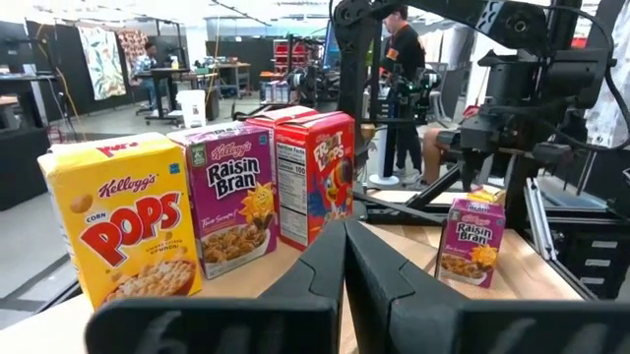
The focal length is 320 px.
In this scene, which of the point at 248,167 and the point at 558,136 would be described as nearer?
the point at 248,167

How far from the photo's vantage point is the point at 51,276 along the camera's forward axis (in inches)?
73.99

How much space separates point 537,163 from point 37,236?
9.888ft

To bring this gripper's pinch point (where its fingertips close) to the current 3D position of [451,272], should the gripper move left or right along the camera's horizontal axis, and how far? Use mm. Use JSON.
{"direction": "right", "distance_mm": 201}

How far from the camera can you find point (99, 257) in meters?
0.20

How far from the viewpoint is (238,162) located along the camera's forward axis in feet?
0.86

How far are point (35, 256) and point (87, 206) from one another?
8.515 ft

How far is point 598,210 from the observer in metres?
0.68

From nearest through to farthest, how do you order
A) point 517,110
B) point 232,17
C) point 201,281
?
point 201,281, point 517,110, point 232,17

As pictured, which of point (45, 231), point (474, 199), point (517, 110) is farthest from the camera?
point (45, 231)

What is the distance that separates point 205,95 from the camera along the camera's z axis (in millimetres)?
5077

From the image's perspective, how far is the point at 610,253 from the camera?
2.088 ft

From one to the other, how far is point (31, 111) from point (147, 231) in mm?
4563

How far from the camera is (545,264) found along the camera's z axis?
1.768 feet

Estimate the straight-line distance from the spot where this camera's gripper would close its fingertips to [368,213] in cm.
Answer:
59.0

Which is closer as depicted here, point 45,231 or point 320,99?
point 320,99

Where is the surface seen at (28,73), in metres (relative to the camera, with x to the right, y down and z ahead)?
(-3.363, -1.241, 3.674)

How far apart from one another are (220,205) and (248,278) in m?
0.07

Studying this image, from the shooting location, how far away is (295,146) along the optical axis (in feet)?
0.91

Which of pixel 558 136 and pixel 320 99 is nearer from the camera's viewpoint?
pixel 558 136

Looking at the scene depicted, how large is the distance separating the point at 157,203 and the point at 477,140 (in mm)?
432

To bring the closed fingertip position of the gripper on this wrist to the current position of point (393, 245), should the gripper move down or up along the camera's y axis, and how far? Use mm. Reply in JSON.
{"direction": "down", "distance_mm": 48}

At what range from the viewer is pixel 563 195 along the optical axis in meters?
2.97

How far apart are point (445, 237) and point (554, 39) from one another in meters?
0.39

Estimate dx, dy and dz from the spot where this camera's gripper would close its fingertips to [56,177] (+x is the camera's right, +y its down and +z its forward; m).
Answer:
(-0.152, -0.020, 0.062)

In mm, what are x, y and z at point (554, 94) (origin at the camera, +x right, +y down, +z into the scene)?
(328, -118, 436)

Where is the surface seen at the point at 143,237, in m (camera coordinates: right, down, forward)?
(-0.117, 0.039, 0.214)
